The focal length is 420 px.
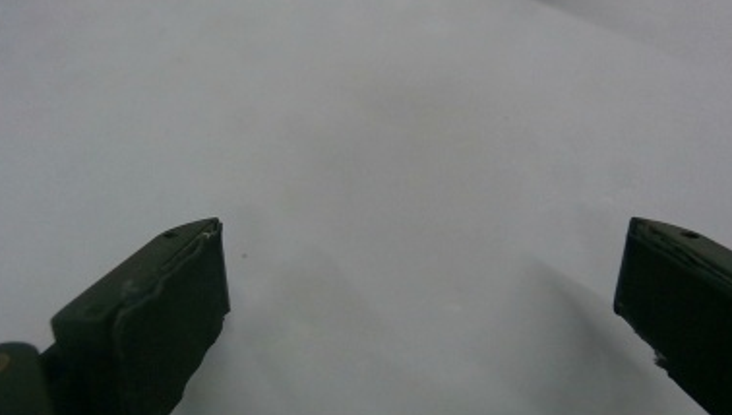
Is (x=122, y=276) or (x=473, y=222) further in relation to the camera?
(x=473, y=222)

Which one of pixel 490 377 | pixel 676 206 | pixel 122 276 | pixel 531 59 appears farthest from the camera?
pixel 531 59

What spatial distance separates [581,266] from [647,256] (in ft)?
0.112

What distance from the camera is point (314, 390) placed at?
98 mm

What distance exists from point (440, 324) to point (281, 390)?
0.041 metres

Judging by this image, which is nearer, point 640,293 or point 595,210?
point 640,293

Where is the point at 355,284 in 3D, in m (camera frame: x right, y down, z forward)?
(-0.003, 0.020, 0.110)

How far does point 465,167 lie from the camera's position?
0.414 ft

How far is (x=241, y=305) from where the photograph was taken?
0.356 ft

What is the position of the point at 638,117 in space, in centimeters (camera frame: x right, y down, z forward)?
(8.9, -3.0, 13.4)

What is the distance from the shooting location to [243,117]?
13.8 cm

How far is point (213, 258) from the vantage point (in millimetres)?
85

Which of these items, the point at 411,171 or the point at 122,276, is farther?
the point at 411,171

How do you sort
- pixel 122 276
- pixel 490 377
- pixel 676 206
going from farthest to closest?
pixel 676 206, pixel 490 377, pixel 122 276

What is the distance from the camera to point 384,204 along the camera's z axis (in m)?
0.121

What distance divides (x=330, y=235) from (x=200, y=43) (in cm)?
9.2

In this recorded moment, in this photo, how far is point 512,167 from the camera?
0.126 m

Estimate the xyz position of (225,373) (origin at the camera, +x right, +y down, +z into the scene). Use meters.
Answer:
(-0.033, 0.039, 0.101)

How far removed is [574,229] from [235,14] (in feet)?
0.468

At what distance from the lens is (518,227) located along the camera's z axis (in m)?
0.116

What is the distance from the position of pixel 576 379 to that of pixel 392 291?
4.8 cm

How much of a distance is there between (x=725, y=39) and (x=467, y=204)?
12.5 cm

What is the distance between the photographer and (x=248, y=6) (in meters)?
0.164
